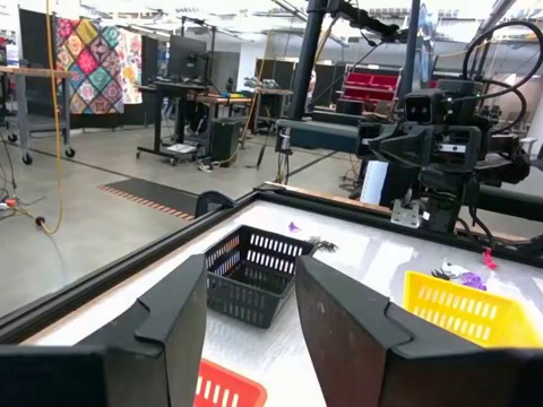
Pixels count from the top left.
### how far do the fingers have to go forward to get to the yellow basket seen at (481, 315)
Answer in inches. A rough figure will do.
9 inches

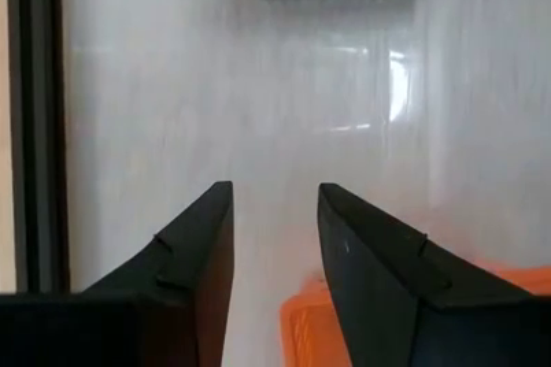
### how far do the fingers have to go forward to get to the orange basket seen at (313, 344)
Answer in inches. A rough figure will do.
3 inches

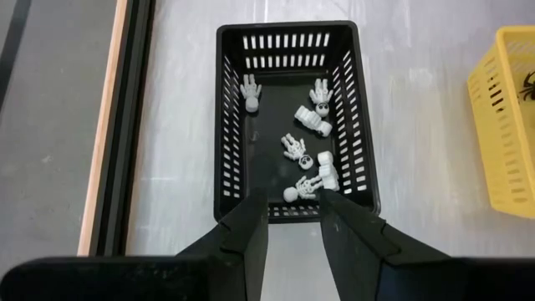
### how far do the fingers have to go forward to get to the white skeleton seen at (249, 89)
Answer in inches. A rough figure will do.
6 inches

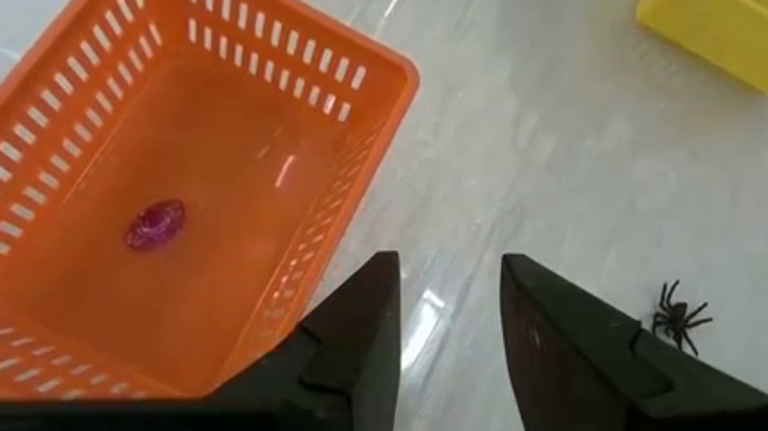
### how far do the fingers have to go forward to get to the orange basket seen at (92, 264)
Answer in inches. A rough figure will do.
4 inches

